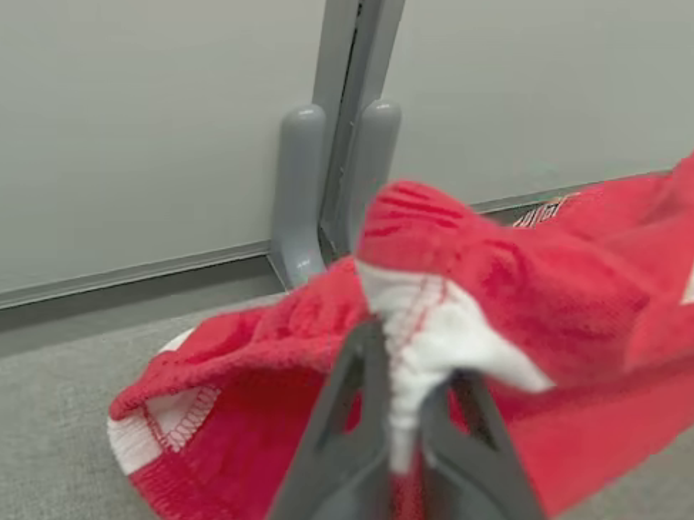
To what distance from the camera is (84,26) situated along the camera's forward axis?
1.574ft

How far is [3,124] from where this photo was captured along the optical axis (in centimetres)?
51.0

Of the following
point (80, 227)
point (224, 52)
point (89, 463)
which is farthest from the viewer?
point (80, 227)

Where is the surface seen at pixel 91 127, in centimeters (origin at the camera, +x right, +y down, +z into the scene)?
(-18.7, -9.8, 54.0)

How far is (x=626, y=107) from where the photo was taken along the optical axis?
0.789 m

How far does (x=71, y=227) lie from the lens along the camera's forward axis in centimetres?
60.3

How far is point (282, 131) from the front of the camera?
610 mm

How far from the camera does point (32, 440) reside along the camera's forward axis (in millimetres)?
245

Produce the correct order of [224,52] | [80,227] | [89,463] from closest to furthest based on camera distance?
[89,463] → [224,52] → [80,227]

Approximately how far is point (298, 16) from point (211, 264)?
9.90 inches

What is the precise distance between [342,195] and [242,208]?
0.094 m

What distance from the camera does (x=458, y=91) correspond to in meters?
0.664

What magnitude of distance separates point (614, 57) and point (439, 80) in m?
0.214

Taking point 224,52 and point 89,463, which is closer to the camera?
point 89,463

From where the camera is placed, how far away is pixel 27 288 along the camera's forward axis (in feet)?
2.076

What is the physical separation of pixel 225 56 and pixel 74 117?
0.117m

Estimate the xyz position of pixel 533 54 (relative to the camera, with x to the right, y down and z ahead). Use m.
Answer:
(0.181, -0.200, 0.668)

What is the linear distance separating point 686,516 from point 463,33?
47.2cm

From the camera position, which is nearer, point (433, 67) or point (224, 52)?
point (224, 52)

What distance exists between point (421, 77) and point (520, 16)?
0.347 ft

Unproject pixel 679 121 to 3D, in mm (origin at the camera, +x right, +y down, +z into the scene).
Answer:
(424, -179, 858)

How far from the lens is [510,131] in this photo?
741 millimetres
